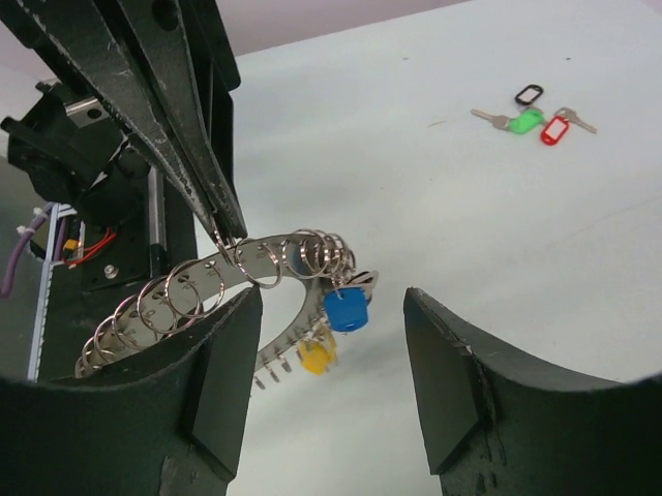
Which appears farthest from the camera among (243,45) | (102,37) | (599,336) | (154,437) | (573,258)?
(243,45)

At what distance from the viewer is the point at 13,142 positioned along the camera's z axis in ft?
1.083

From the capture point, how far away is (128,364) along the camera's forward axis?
0.081 metres

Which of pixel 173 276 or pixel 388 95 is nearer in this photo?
pixel 173 276

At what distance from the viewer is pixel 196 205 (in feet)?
0.494

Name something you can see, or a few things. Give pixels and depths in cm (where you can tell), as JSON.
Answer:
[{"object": "keyring", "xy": [176, 300]}, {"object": "blue-tagged key", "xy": [344, 308], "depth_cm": 18.3}, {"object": "yellow tag", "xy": [316, 357]}]

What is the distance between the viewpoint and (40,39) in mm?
145

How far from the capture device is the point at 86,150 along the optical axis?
0.360m

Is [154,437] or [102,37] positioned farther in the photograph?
[102,37]

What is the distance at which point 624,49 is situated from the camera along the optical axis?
0.545 m

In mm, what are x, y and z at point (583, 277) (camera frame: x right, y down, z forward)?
(236, 26, 381)

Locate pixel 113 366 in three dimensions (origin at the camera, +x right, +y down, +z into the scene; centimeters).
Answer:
(-4.4, 2.3, 8.0)

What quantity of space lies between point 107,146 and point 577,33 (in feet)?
2.067

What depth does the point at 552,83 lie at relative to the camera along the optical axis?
523mm

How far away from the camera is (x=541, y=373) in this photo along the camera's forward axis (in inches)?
2.83

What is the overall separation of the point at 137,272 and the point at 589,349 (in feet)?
1.424

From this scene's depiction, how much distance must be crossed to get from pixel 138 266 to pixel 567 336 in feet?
1.375

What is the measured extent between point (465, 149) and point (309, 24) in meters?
0.359
